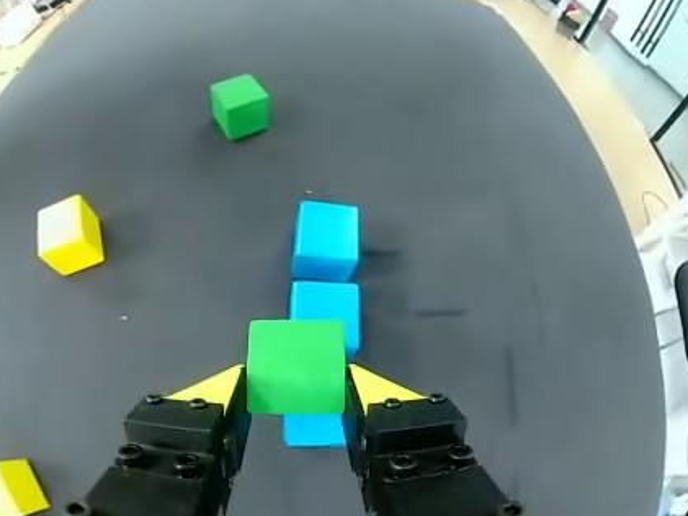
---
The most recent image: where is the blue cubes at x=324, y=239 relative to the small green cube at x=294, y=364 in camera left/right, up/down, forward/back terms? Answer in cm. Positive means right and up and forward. (1.2, 3.8, 6.7)
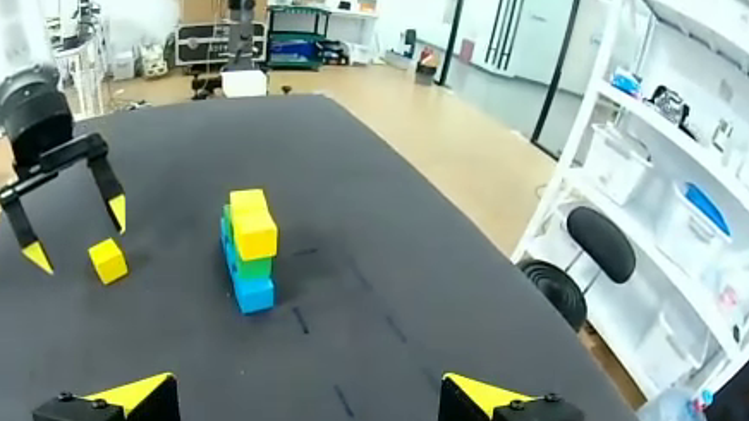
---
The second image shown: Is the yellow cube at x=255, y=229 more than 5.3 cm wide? No
